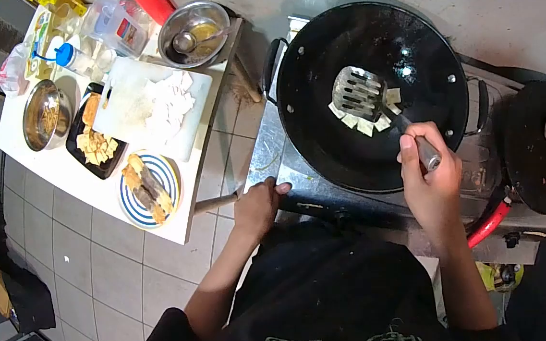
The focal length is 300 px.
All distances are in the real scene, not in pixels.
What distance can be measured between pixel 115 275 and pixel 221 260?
1.415 metres

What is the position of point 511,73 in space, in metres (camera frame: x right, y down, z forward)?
(0.543, -0.216, 0.492)

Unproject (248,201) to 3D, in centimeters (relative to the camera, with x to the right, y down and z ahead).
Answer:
(-4.3, 5.3, 50.4)

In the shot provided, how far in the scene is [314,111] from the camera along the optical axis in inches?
18.56

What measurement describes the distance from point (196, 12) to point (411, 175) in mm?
639

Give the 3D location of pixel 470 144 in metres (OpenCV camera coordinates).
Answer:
(0.388, -0.044, 0.493)

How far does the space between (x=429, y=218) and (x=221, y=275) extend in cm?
30.8

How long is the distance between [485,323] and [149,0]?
933 mm

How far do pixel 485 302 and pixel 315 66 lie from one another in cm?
44.9

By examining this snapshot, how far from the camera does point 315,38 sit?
44.3 centimetres

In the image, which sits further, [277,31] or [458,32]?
[277,31]

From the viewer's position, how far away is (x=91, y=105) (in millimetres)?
722

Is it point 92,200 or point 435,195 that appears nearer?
point 435,195

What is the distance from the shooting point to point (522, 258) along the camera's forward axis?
0.572 meters

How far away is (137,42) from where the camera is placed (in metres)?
0.712

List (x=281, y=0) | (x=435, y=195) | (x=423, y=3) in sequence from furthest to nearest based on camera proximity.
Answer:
(x=281, y=0) → (x=423, y=3) → (x=435, y=195)

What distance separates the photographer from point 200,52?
2.308ft

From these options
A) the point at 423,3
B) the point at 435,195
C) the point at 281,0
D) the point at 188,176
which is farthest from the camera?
the point at 188,176

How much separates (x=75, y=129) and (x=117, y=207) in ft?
0.886

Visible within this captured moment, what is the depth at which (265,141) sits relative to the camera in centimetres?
67.0

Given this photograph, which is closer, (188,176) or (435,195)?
(435,195)

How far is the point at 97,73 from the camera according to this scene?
74.3cm

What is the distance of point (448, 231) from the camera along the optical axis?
29.0 cm
